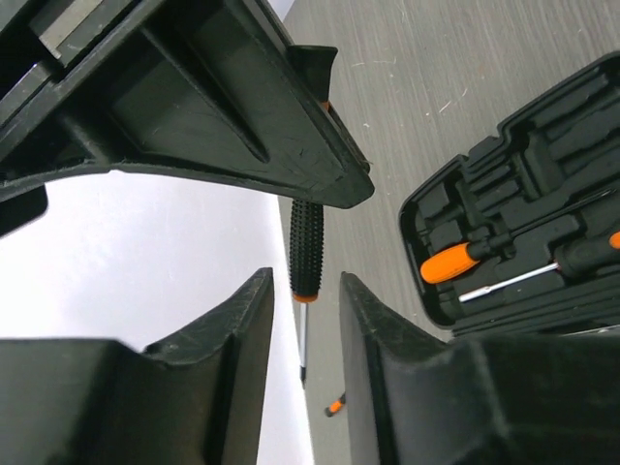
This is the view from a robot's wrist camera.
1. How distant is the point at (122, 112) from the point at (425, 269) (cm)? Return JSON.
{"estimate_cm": 33.3}
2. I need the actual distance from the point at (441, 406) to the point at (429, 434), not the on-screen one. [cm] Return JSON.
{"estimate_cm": 0.7}
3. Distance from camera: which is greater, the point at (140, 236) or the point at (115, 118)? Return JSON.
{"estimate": "point at (140, 236)"}
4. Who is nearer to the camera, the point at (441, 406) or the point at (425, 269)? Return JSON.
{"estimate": "point at (441, 406)"}
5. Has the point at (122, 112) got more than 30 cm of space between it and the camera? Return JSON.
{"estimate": false}
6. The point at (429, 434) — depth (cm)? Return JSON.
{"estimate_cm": 4.8}
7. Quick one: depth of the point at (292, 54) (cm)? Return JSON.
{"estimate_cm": 10.8}
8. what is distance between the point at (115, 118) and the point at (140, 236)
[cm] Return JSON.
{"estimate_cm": 60.0}
